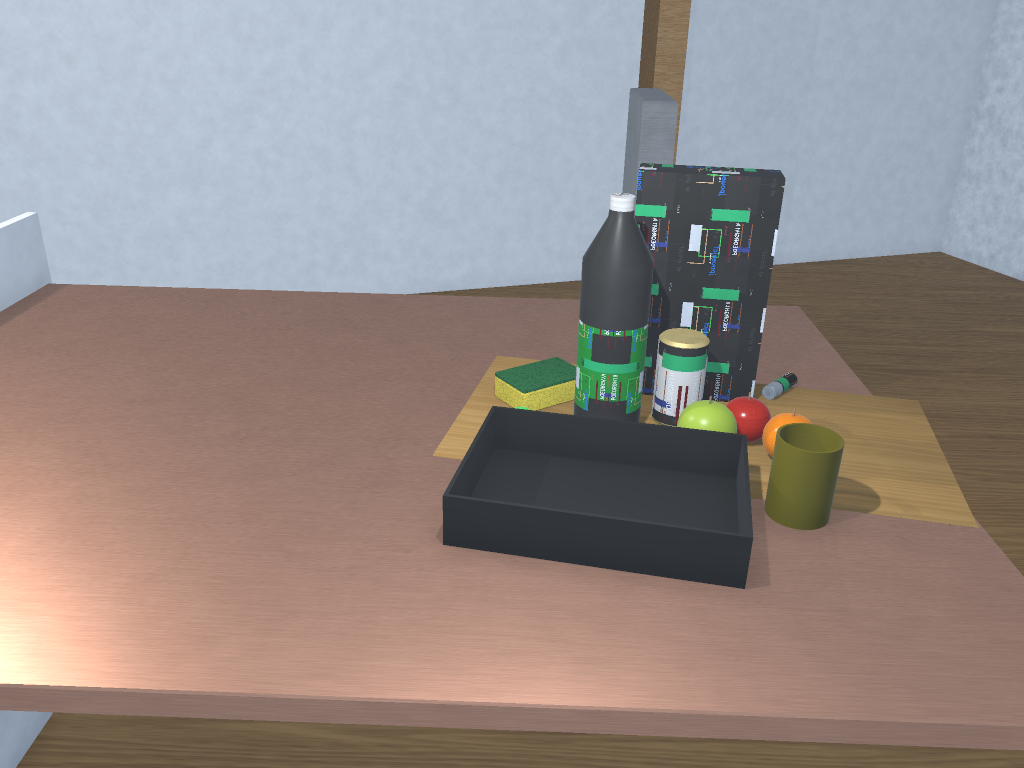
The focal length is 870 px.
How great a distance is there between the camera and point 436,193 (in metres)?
4.039

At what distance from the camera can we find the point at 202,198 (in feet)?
12.223

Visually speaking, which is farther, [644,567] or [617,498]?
[617,498]

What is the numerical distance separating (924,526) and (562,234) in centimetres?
348.9

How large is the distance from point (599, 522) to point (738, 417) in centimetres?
33.3

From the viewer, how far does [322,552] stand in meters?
0.891

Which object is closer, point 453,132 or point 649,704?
point 649,704

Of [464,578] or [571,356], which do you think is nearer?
[464,578]

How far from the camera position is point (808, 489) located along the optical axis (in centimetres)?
92.7

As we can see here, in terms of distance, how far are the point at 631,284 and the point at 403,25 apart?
3079mm

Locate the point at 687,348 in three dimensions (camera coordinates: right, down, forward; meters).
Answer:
(0.226, -0.046, 1.114)

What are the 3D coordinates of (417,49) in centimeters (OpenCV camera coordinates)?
(-41.0, -145.3, 375.9)

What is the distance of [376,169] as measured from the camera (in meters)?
3.908

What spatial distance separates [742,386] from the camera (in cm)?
123.0

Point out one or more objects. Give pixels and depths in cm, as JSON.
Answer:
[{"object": "mug", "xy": [803, 475], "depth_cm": 92.2}, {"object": "box", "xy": [710, 264], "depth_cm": 116.8}]

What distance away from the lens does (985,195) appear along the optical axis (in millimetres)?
4782

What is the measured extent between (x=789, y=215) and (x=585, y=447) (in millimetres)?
4022

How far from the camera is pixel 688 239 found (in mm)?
1159
